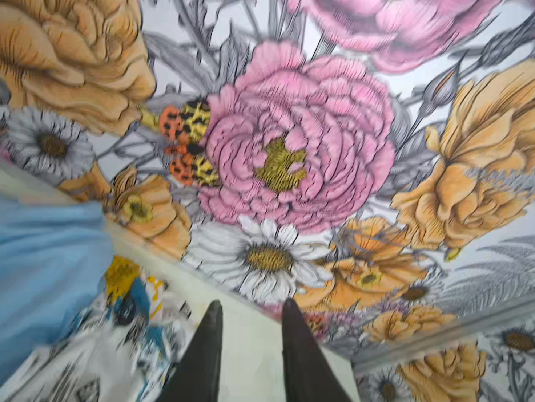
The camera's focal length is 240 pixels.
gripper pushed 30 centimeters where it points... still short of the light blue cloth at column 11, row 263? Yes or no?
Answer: no
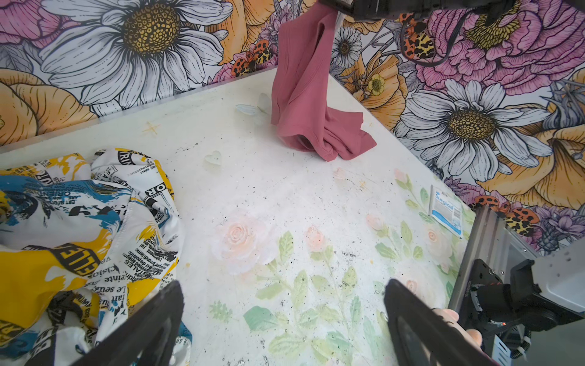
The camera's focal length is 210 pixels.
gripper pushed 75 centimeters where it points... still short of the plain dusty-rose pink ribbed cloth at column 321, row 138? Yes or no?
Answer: no
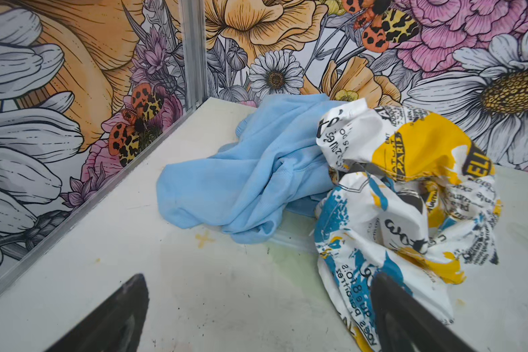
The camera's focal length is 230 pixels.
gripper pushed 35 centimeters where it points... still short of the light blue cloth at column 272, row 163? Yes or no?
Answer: no
